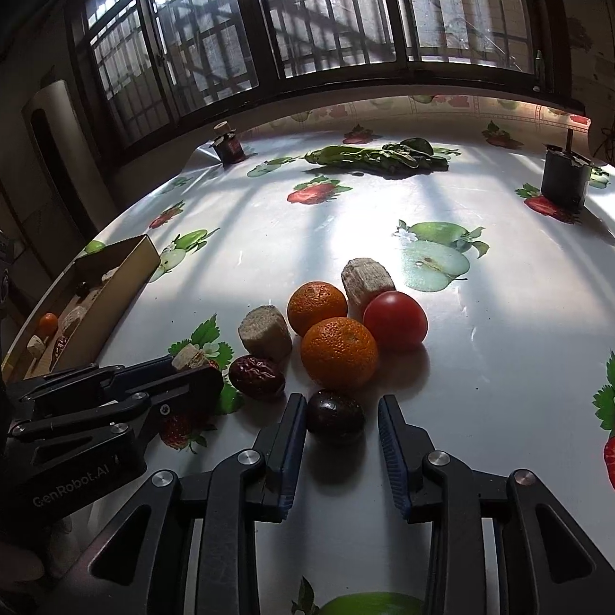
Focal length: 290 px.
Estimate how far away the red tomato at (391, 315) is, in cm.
14.5
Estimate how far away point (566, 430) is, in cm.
10.1
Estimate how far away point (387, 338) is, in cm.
13.9
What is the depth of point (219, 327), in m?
0.19
